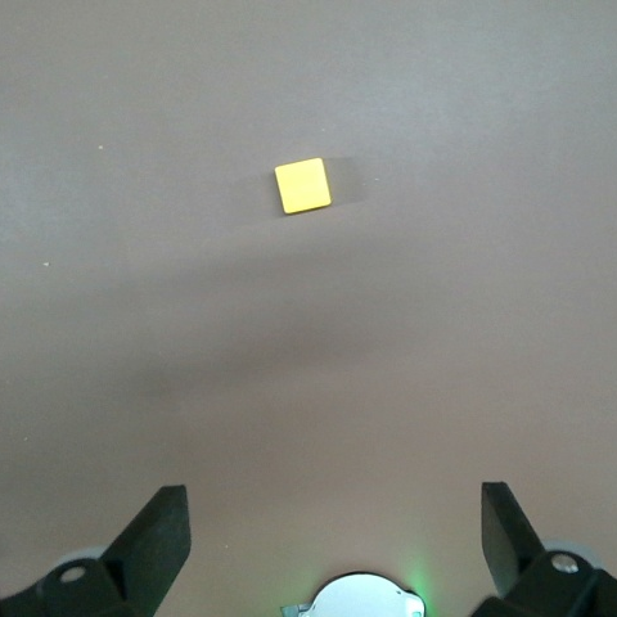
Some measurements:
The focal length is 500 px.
- What's the distance between the gripper's fingertips and the block at pixel (x=304, y=180)?
[1] 21.6 cm
[2] 42.7 cm
[3] 84.5 cm
- 2
